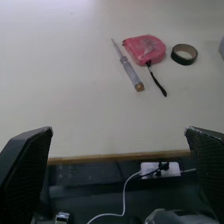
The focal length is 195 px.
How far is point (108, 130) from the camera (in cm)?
24.9
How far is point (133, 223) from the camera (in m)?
0.762
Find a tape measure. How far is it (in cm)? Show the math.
Location: (144, 49)
Endpoints: (128, 52), (165, 47)
Size in pixels = √((165 - 128)² + (52 - 47)²) = 37 px
Actual size ≈ 6.0 cm
Depth = focal length × actual size / size in pixels = 195 × 6.0 / 37 = 31.6 cm
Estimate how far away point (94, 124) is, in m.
0.254
